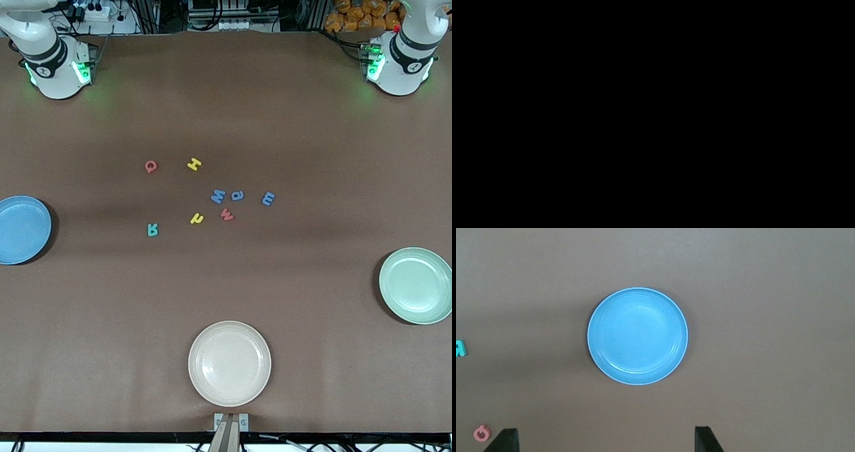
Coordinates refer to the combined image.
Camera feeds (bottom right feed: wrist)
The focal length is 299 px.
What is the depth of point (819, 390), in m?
0.629
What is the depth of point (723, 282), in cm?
58.7
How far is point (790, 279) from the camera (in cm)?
58.6
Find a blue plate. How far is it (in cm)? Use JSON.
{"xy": [638, 336], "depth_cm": 60.3}
